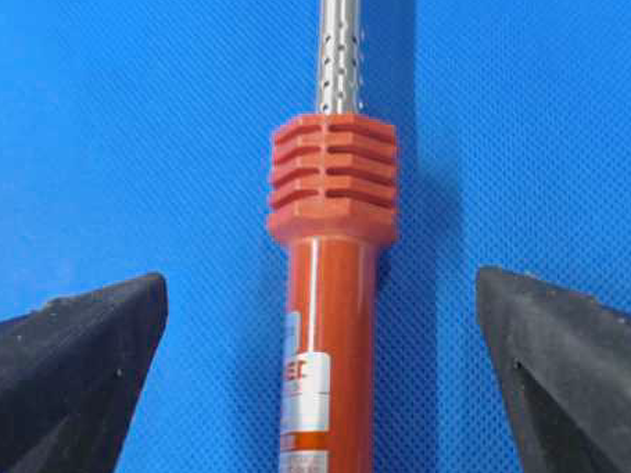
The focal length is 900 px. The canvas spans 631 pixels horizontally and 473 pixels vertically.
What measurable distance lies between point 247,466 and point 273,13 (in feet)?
0.303

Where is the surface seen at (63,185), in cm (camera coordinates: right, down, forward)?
(-5.2, -1.0, 18.4)

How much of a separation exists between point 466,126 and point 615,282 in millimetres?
40

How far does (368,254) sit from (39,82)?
0.085 metres

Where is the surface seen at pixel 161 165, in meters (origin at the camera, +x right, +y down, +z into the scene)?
(-0.031, -0.014, 0.181)

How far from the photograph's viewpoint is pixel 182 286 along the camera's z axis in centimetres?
17.1

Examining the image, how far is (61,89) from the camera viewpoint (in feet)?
0.633

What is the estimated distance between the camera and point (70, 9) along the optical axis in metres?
0.200

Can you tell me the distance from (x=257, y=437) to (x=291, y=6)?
0.291 ft

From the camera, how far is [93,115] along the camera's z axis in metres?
0.189

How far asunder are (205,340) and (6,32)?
0.291ft

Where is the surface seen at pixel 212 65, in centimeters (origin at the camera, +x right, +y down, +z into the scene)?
(-2.1, -3.5, 18.7)

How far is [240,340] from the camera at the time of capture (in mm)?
165

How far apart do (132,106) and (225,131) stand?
0.022 m

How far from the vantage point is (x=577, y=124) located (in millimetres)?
165

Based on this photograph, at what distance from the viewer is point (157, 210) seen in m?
0.178

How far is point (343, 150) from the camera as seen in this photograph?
161 millimetres

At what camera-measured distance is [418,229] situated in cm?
16.6
